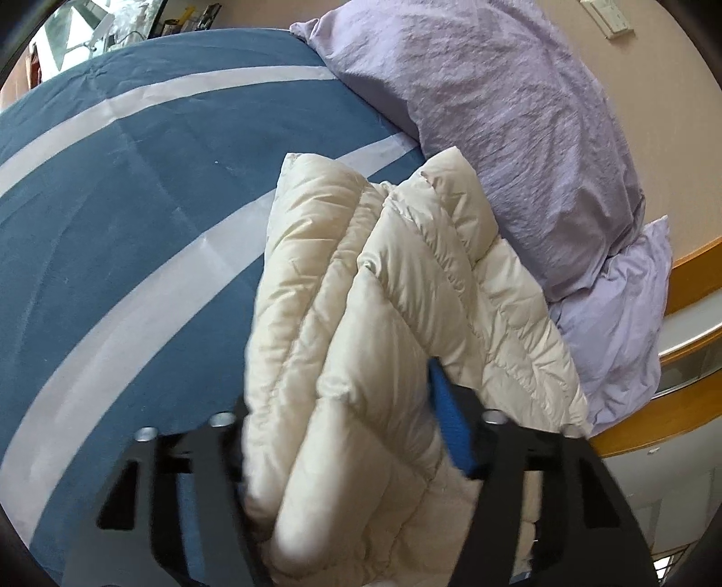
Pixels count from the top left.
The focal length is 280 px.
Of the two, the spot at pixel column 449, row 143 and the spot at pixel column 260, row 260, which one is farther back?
the spot at pixel column 449, row 143
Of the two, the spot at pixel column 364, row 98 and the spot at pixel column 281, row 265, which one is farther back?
the spot at pixel column 364, row 98
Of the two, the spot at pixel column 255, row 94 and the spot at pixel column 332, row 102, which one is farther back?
the spot at pixel column 332, row 102
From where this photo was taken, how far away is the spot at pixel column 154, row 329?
3.9 inches
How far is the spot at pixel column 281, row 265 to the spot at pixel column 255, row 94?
7.2 inches
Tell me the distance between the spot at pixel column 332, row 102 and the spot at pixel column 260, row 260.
8.2 inches
